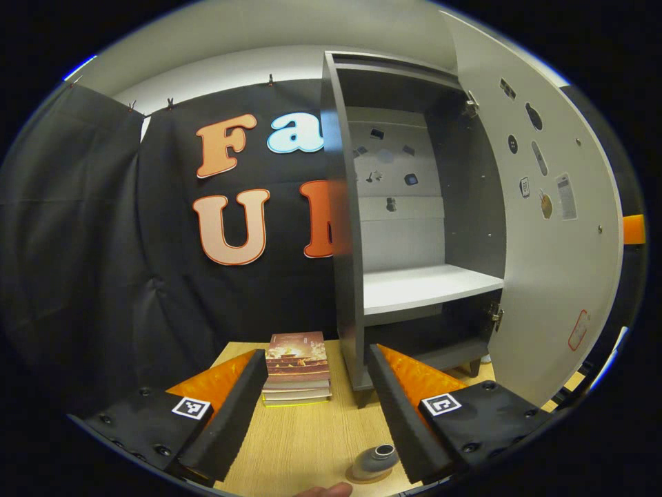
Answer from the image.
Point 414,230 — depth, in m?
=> approx. 0.642 m
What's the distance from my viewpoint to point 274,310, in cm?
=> approx. 79.8 cm
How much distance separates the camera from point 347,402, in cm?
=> approx. 43.2 cm
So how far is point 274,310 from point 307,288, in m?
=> approx. 0.168 m
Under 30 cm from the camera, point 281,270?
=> no
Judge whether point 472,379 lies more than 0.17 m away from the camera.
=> yes
